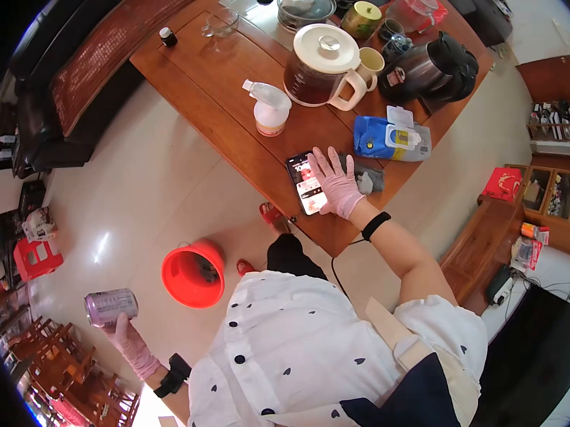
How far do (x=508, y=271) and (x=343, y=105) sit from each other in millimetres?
1640

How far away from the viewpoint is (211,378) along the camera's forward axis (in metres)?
0.195

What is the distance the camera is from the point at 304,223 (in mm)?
601

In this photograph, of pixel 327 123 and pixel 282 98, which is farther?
pixel 327 123

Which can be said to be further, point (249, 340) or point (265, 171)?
point (265, 171)

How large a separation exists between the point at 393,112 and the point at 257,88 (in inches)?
14.86

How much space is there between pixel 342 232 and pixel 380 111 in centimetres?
37.8

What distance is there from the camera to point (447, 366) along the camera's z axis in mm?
113

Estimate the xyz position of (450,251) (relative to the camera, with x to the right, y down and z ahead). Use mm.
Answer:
(1183, 275, 1235)

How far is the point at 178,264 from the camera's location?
3.568 ft

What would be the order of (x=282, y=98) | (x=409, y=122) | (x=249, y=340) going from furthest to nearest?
(x=409, y=122) → (x=282, y=98) → (x=249, y=340)

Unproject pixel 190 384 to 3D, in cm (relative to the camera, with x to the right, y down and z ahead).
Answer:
(-13.1, 22.1, 20.3)

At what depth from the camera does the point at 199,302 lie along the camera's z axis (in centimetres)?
96.7

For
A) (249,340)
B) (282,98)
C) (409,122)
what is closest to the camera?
(249,340)

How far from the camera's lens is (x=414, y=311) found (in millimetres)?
185

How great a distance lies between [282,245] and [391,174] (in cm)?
49.5

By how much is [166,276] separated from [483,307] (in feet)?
6.577

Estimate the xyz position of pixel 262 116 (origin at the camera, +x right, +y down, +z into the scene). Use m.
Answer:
(-0.049, -0.198, 0.418)

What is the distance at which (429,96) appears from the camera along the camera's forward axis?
44.6cm

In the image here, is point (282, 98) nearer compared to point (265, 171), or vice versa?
point (282, 98)

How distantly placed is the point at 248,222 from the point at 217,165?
359 millimetres

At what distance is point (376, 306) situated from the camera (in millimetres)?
229

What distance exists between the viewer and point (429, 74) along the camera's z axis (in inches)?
14.27
